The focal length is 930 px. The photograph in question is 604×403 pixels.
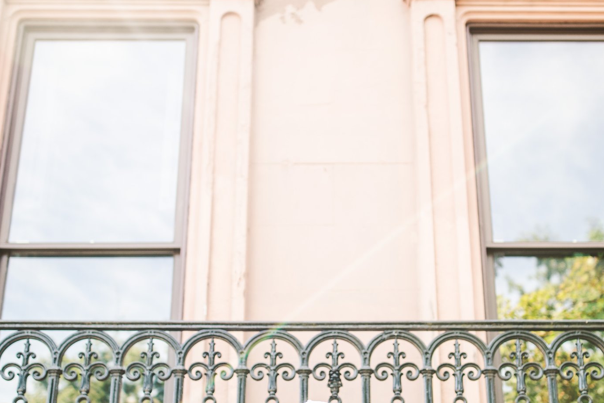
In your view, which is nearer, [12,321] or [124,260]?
[12,321]

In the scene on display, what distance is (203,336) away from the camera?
18.0 ft

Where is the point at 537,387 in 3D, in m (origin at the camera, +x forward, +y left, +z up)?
(6.28, -1.62, -1.28)

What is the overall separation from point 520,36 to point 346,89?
1.61 metres

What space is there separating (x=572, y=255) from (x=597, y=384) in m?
1.00

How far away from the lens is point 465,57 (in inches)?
294

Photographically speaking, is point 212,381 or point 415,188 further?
point 415,188

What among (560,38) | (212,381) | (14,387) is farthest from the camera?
(560,38)

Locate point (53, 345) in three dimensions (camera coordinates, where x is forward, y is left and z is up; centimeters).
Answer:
(549, 144, -84)

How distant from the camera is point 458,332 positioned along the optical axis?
552 cm

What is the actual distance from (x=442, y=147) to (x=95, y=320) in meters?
2.81

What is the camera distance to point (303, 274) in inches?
261

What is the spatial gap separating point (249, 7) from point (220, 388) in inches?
123

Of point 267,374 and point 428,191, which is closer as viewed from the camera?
point 267,374

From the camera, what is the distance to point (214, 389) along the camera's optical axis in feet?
19.3

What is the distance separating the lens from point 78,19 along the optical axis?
7815 mm

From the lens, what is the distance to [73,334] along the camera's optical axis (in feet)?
18.2

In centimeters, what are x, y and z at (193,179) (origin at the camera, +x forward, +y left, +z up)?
(695, 79, 16)

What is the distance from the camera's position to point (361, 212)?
22.4ft

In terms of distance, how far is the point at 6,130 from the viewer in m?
7.38

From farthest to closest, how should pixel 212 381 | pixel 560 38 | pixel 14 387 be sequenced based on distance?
pixel 560 38, pixel 14 387, pixel 212 381

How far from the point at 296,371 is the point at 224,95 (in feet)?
8.61

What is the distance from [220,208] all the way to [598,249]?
2.82 metres
